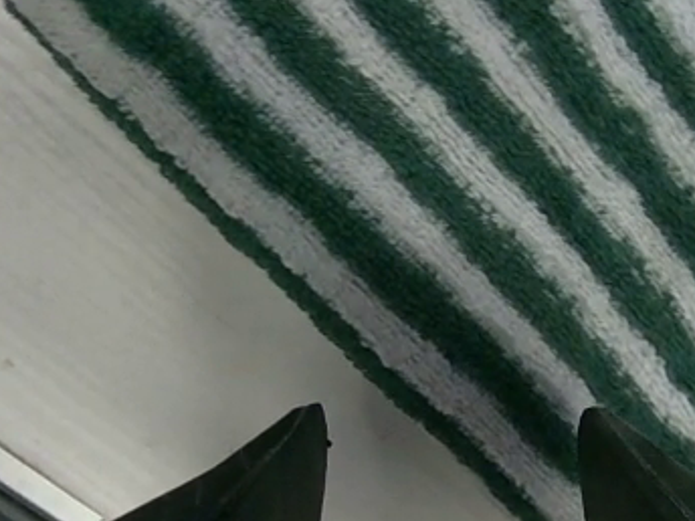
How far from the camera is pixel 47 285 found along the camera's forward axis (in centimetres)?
16.3

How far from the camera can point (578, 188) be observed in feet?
0.472

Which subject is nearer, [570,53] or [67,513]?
[570,53]

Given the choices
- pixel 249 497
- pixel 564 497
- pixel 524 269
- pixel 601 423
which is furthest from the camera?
pixel 564 497

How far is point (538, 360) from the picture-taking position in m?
0.157

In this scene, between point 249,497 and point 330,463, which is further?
point 330,463

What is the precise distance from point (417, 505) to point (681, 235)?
0.085 m

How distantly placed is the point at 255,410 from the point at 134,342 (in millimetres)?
28

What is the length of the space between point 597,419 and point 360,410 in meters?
0.058

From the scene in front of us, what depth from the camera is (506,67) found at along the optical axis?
138 millimetres

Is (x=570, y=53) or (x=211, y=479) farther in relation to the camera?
(x=570, y=53)

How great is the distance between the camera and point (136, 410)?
0.170 metres

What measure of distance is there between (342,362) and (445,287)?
0.031 m

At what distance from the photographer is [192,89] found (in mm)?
144

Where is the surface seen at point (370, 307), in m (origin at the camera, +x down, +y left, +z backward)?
(0.010, -0.005, -0.159)

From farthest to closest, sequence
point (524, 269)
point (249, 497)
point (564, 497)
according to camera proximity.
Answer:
point (564, 497)
point (524, 269)
point (249, 497)

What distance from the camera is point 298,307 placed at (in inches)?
6.55

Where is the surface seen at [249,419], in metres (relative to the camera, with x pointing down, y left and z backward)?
(0.034, 0.021, -0.172)

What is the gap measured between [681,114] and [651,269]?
29mm

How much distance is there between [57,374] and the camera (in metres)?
0.168

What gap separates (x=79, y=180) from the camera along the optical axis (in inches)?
6.22

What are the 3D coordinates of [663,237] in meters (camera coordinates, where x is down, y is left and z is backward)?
(-0.005, -0.060, -0.146)

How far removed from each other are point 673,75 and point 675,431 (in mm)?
73
